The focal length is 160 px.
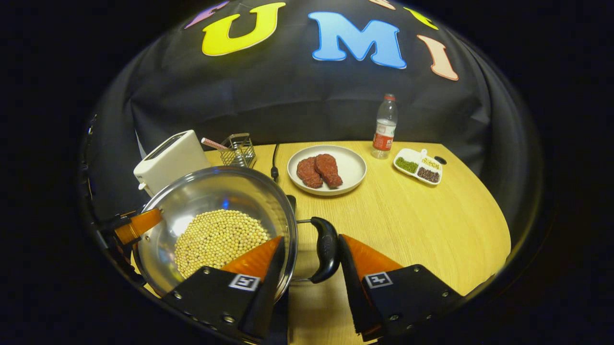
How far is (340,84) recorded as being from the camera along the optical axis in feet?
1.345

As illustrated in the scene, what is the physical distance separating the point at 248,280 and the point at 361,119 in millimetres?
566

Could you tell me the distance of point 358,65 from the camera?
357 mm

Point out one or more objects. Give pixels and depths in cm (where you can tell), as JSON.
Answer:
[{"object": "pale wooden table", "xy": [422, 216], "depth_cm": 25.8}, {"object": "small divided white dish", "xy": [417, 166], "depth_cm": 37.9}, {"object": "wire utensil caddy", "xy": [239, 148]}, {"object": "white plate", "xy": [352, 165], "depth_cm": 41.2}, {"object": "clear plastic bottle", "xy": [383, 127]}, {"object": "black handle", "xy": [326, 254]}]

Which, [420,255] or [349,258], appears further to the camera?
[420,255]

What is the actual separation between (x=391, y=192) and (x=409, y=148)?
29.9cm

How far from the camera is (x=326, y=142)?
0.541m

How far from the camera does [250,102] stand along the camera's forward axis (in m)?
0.437

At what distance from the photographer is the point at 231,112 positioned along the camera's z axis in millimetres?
451

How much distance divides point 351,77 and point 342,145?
10.91 inches

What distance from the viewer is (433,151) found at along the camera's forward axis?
46.1 centimetres

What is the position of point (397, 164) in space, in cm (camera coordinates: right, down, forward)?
(26.3, -3.9, 39.4)

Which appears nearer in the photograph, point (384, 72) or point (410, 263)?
point (410, 263)

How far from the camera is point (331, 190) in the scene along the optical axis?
314 mm

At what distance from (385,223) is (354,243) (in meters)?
0.190

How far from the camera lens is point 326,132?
528 millimetres

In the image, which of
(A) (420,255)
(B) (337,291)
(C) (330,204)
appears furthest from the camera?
(C) (330,204)

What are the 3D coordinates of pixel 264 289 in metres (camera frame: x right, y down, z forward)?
(-0.024, 0.071, 0.060)
